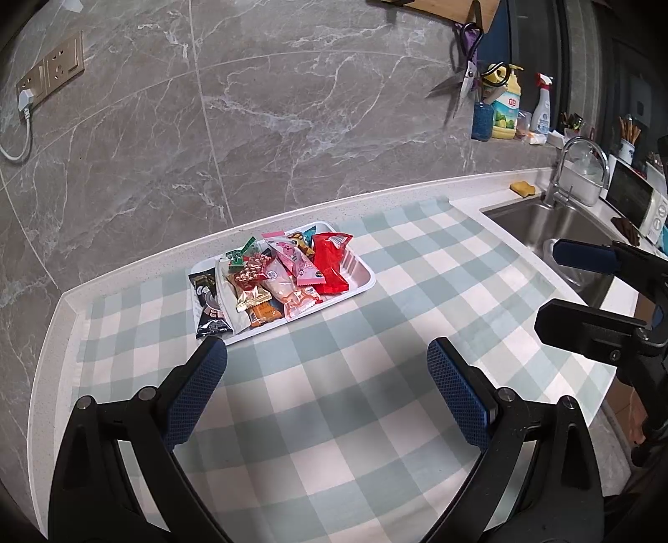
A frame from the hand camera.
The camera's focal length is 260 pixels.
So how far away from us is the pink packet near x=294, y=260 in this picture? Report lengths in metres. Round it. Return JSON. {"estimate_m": 0.45}
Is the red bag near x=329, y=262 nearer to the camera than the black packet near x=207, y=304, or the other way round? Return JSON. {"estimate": "black packet"}
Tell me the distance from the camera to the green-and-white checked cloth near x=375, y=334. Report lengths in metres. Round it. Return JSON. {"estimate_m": 0.39}
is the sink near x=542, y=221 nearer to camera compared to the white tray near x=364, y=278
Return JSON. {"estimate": false}
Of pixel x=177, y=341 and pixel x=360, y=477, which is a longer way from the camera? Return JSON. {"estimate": "pixel x=177, y=341"}
